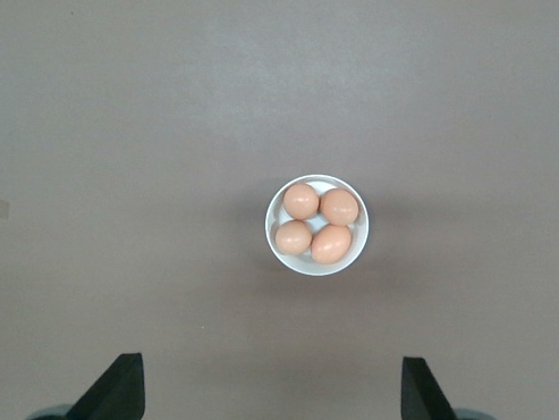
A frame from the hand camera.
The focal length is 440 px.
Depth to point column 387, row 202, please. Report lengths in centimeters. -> 54.5cm
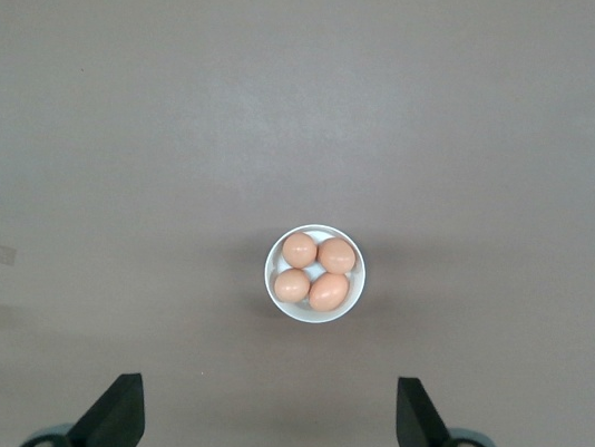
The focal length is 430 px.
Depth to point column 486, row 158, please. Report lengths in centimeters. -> 54.1cm
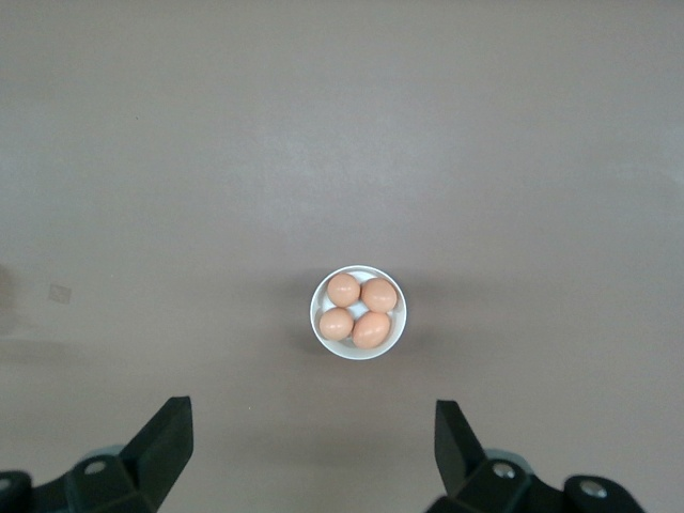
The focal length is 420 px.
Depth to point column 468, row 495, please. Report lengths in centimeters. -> 9.6cm
